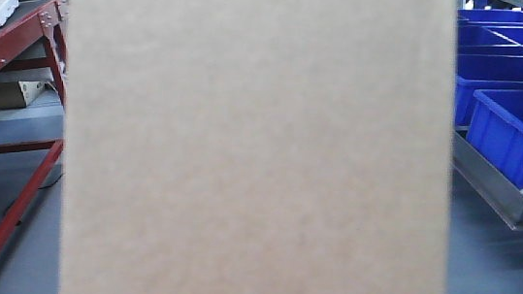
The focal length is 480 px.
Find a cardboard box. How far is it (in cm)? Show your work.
Position in the image: (252, 231)
Edges: (61, 223), (447, 236)
Size in the image = sqrt((447 - 61)**2 + (236 - 223)**2) = 386 px
True size ~ 5.4 cm
Distance = focal length * true size / size in the image = 480 * 5.4 / 386 = 6.7 cm
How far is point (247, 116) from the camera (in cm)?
6.7
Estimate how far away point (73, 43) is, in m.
0.07
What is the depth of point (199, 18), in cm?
6.6
